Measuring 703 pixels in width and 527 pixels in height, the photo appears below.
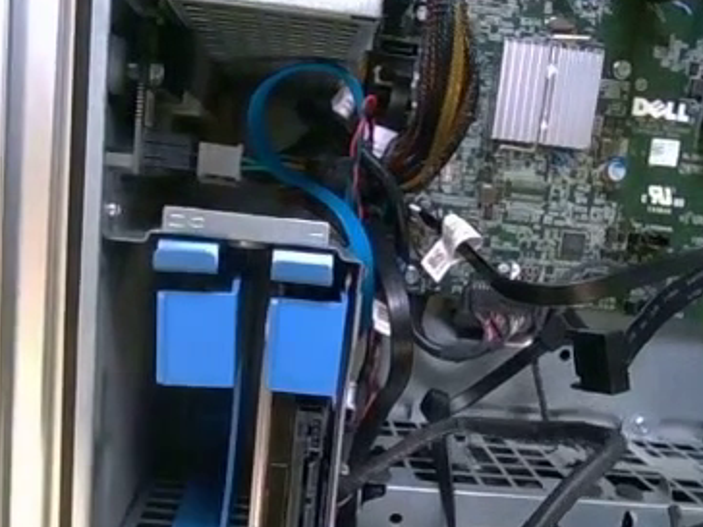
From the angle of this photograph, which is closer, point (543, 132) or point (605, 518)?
point (605, 518)

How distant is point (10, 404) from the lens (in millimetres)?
357

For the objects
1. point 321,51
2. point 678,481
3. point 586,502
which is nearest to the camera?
point 321,51

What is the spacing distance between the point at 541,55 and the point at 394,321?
0.506ft

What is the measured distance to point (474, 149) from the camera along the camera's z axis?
341 mm

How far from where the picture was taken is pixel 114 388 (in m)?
0.232

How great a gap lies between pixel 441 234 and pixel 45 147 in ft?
0.632

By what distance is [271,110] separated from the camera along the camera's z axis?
277mm

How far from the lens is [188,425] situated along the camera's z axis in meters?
0.346

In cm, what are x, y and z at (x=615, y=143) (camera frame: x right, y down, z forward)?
(11.5, -5.2, 34.2)

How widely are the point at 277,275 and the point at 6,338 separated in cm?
21.2

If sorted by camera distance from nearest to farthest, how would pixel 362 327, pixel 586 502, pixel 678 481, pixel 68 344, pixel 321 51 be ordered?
1. pixel 68 344
2. pixel 321 51
3. pixel 362 327
4. pixel 586 502
5. pixel 678 481

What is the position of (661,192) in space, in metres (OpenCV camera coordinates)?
(0.139, -0.032, 0.350)

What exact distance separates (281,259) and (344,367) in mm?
37

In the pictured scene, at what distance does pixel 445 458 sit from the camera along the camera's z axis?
0.273m

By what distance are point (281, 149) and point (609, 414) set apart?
206 mm

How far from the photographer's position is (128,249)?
0.209 metres

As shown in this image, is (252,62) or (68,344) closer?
(68,344)

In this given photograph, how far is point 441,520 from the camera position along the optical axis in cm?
27.4

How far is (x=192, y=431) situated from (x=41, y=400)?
7.7cm

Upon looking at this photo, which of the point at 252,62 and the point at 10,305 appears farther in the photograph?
the point at 10,305

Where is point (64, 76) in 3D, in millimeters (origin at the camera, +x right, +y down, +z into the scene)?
(-128, -83, 350)

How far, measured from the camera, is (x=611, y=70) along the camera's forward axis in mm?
342
